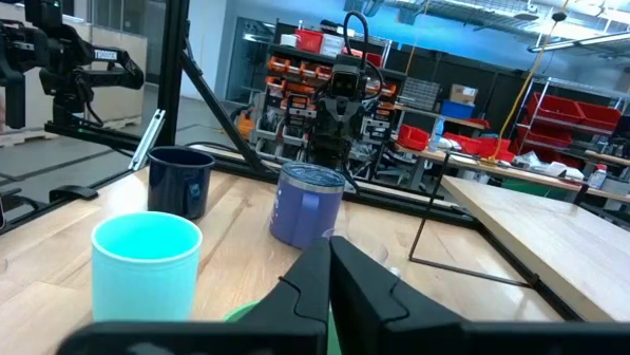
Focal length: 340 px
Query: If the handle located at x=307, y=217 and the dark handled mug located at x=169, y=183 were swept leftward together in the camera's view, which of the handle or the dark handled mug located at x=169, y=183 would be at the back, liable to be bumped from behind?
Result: the handle
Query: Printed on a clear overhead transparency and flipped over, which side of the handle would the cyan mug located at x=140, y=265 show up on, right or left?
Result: right
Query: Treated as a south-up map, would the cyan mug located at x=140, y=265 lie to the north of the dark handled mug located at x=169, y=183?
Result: yes
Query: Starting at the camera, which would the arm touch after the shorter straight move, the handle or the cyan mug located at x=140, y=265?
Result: the cyan mug
